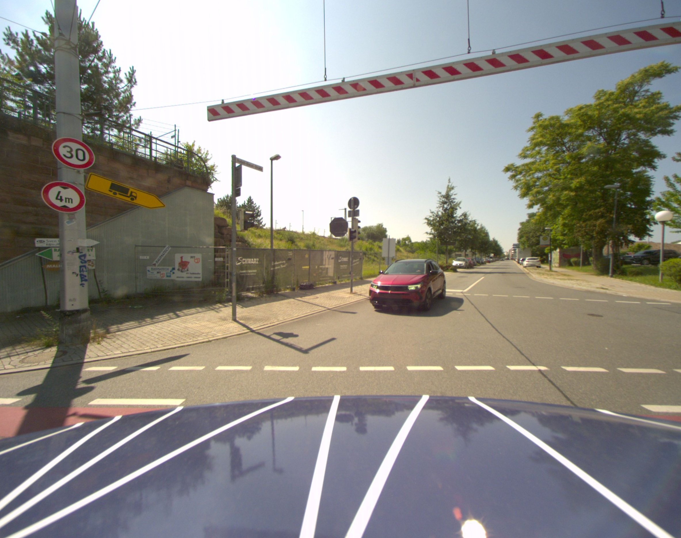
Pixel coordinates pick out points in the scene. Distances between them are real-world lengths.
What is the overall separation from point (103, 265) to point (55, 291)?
141cm

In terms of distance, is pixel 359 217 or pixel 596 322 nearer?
pixel 596 322

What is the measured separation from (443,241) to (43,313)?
1244 inches

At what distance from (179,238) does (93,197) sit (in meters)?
6.70

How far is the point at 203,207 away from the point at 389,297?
10148mm

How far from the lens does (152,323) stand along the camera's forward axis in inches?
277

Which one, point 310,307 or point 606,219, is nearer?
point 310,307

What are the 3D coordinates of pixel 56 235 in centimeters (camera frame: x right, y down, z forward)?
(-901, -106, 821)

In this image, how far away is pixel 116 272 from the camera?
9.63 m

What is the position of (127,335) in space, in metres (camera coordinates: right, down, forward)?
(-4.99, 1.55, 6.12)

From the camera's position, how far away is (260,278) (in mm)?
10857

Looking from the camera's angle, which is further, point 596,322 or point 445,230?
point 445,230

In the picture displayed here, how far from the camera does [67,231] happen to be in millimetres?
8557

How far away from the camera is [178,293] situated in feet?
37.0

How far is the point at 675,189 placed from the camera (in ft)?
44.8

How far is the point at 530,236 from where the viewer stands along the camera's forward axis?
165 feet

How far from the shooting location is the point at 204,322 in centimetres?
722

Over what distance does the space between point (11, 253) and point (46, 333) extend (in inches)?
144

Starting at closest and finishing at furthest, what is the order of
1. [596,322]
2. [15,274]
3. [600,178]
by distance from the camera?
[596,322] → [15,274] → [600,178]

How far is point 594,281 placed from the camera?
16.0m

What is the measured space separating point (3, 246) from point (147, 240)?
368cm

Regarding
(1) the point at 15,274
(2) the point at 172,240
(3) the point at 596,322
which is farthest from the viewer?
(2) the point at 172,240

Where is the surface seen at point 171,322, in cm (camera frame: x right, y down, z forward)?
(-463, 147, 715)
